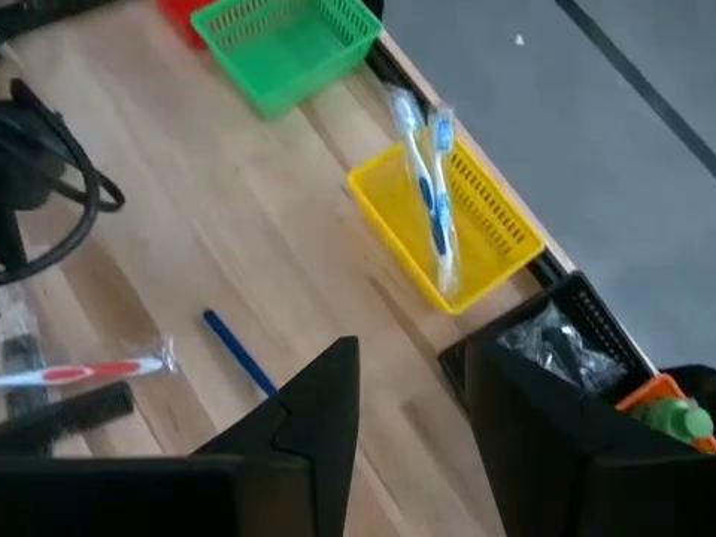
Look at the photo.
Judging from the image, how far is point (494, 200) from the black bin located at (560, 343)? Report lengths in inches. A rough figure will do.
5 inches
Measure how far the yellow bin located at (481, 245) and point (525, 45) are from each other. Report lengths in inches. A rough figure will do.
59 inches
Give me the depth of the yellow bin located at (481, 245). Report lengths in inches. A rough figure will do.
18 inches
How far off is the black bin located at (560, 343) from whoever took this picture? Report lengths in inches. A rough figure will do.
16 inches
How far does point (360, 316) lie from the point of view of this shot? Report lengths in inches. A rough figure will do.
17 inches
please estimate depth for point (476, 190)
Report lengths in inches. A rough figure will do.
18 inches
